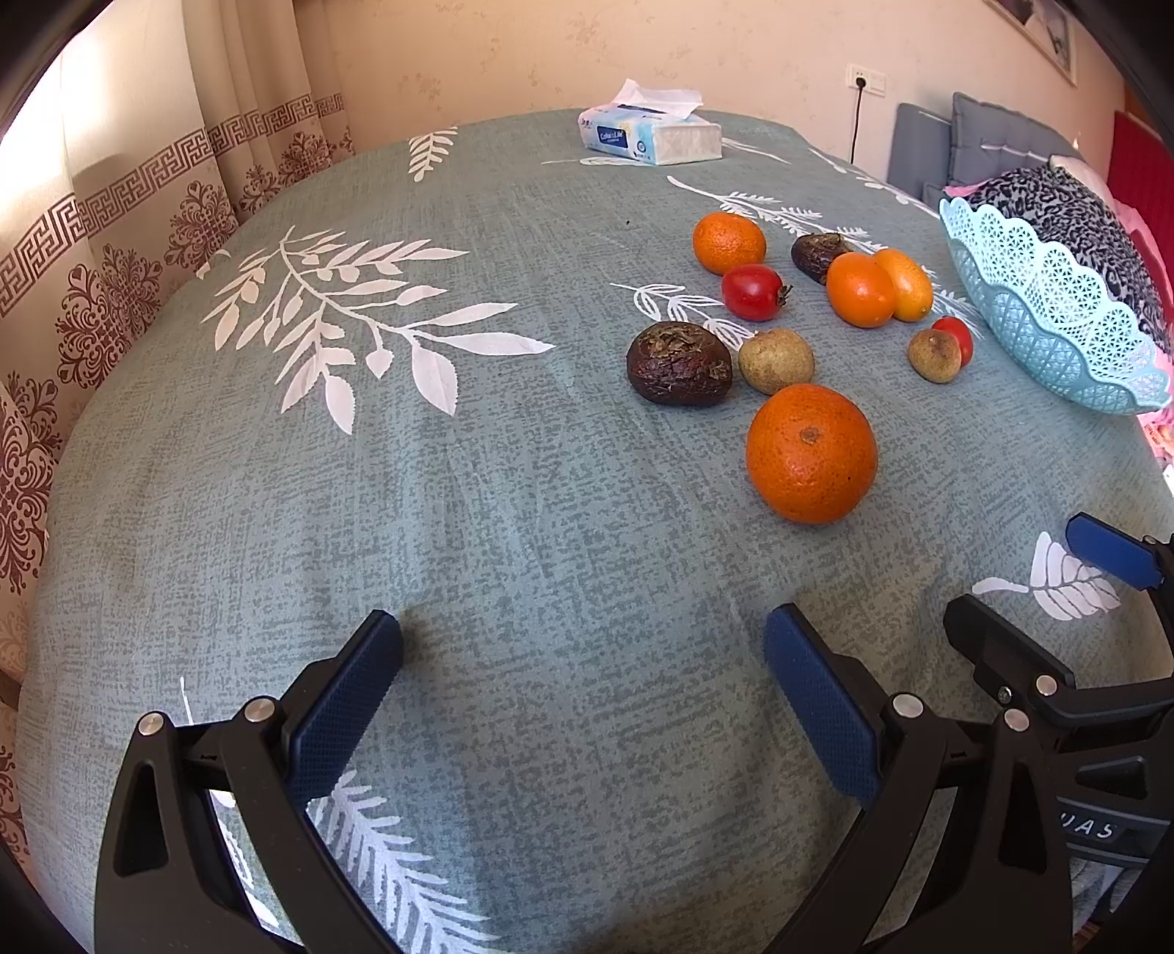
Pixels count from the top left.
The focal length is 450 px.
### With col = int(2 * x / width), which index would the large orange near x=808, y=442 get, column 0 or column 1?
column 1

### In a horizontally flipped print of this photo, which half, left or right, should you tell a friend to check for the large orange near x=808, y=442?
left

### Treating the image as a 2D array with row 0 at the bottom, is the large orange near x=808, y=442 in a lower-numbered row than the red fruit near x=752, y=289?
yes

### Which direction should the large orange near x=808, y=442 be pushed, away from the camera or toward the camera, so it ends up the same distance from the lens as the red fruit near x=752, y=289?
away from the camera

